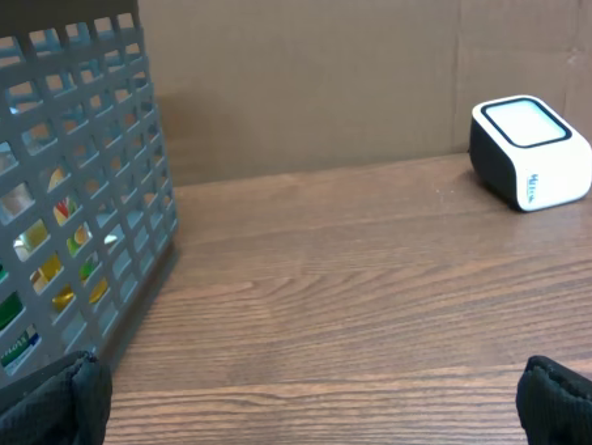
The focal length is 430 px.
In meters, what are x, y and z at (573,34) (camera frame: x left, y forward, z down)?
(-0.348, 0.517, -0.235)

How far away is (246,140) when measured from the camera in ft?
2.041

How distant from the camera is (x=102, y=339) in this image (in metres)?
0.302

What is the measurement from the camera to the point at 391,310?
13.65 inches

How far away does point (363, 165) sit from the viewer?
1.999 ft

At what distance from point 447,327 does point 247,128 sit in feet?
1.339

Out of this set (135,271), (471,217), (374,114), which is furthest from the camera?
(374,114)

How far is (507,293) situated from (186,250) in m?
0.328

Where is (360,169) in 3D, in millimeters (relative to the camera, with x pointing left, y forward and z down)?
(-92, 602, -75)

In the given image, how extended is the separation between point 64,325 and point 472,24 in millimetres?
541

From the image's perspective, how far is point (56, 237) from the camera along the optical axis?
0.252 m

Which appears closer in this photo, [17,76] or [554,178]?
[17,76]

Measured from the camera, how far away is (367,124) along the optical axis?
596 millimetres

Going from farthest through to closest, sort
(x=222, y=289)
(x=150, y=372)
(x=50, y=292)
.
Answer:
1. (x=222, y=289)
2. (x=150, y=372)
3. (x=50, y=292)

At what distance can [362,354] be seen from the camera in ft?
1.023

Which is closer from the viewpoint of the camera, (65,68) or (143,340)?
(65,68)

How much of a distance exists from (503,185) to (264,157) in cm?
33.1

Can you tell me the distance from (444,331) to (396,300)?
51 mm

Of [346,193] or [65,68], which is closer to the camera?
[65,68]

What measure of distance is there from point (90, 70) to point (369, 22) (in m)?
0.359

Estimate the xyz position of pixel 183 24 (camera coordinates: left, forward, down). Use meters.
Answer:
(0.144, 0.549, -0.254)

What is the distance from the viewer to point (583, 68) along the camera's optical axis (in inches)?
21.11

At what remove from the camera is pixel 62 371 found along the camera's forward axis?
3.30 inches
